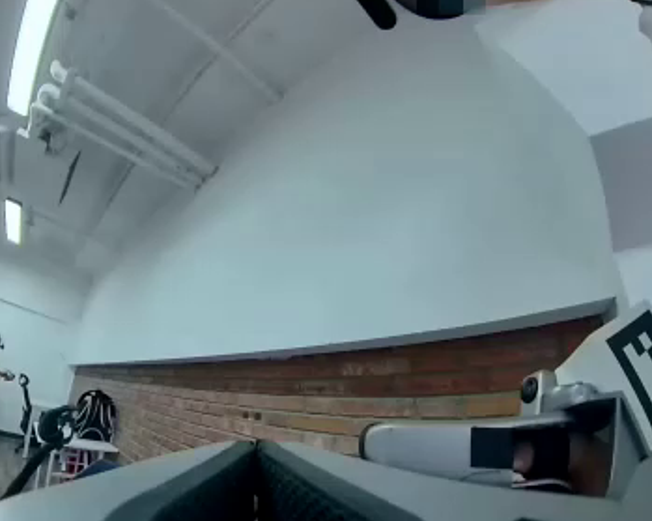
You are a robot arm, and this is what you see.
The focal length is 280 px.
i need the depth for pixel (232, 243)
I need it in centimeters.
It's 142.5 centimeters away.

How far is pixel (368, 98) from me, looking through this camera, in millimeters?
That's 1302 millimeters.

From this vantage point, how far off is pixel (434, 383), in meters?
Pixel (434, 383) sits about 0.755 meters away.

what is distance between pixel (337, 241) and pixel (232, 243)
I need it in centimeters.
Roughly 66.3 centimeters in a straight line.

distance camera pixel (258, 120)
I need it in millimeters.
It's roughly 1997 millimeters from the lens.

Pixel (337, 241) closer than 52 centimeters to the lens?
No

